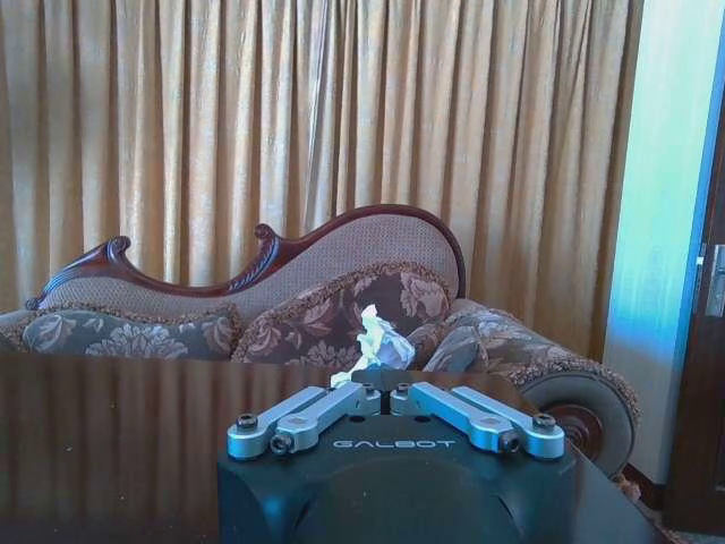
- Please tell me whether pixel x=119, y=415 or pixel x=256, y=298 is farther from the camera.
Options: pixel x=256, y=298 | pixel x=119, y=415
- pixel x=256, y=298
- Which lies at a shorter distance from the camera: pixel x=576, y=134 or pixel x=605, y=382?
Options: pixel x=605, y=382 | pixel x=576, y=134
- pixel x=605, y=382
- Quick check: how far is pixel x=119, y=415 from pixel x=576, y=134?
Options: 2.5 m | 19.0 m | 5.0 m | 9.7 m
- 2.5 m
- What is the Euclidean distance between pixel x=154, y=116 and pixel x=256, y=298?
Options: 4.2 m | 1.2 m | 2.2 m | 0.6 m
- 1.2 m
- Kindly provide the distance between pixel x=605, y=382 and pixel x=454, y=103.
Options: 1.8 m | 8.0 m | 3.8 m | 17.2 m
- 1.8 m
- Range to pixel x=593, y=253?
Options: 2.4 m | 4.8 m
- 2.4 m
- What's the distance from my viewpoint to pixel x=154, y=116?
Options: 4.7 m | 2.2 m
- 2.2 m
